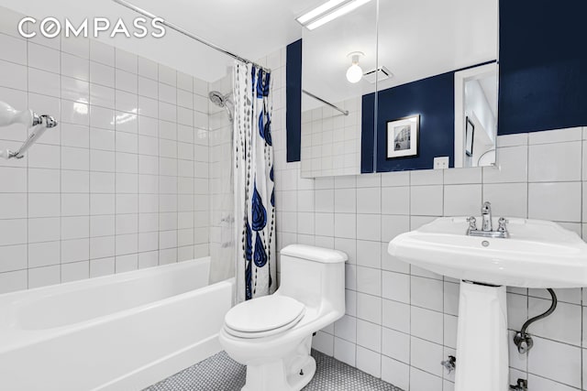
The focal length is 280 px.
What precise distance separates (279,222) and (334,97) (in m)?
0.96

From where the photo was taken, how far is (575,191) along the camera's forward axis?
3.52 feet

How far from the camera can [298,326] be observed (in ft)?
4.52

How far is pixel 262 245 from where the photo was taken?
197 cm

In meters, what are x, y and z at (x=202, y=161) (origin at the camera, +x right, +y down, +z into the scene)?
(-0.87, -0.32, 2.68)

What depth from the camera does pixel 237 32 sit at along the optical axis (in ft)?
6.31

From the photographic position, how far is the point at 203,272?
2.50 m

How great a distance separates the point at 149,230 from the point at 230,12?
5.62 ft

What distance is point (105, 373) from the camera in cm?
138

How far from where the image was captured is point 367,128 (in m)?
1.59

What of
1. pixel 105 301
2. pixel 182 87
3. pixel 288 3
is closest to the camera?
pixel 288 3

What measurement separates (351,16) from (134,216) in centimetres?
207

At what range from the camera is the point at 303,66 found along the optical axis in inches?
73.9

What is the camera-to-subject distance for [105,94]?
204cm

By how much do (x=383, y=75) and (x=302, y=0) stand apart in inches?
25.8

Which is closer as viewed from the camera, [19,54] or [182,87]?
[19,54]

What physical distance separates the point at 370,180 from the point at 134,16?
5.90 feet

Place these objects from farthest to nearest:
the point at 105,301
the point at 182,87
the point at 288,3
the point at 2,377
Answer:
the point at 182,87 > the point at 105,301 > the point at 288,3 > the point at 2,377

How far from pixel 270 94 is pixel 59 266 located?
1856 millimetres

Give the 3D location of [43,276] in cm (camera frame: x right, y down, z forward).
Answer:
(-160, 52, 179)

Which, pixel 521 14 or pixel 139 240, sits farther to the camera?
pixel 139 240

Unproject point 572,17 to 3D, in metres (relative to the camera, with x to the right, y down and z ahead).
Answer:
(1.10, -0.70, 1.10)
